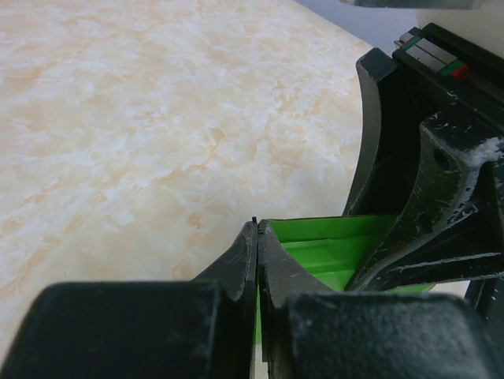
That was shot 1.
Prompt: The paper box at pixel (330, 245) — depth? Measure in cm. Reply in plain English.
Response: Close to 16.5 cm.

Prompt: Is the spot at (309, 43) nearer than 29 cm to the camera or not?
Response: no

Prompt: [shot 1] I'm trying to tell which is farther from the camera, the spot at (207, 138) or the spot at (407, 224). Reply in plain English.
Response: The spot at (207, 138) is further.

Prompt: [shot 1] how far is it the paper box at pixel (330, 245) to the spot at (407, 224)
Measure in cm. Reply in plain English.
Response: The distance is about 4.7 cm.

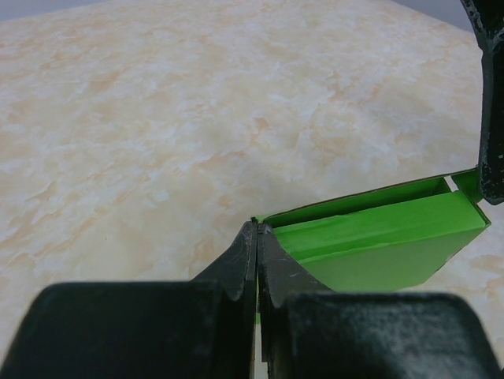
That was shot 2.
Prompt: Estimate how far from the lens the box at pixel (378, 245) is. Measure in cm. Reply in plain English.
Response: Its depth is about 14.5 cm.

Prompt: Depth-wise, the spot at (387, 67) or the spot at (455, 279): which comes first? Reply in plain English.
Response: Closer: the spot at (455, 279)

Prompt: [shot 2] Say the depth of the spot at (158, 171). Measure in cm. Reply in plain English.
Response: About 28.5 cm.

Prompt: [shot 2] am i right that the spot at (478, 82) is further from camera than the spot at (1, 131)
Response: yes

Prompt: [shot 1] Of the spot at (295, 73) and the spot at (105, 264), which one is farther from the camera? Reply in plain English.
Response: The more distant is the spot at (295, 73).

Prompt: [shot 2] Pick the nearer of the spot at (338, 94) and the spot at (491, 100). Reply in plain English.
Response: The spot at (491, 100) is closer to the camera.

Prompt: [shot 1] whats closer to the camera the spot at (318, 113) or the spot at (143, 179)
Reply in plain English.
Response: That's the spot at (143, 179).

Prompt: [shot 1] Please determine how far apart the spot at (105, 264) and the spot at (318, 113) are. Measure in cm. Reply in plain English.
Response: They're about 30.3 cm apart.

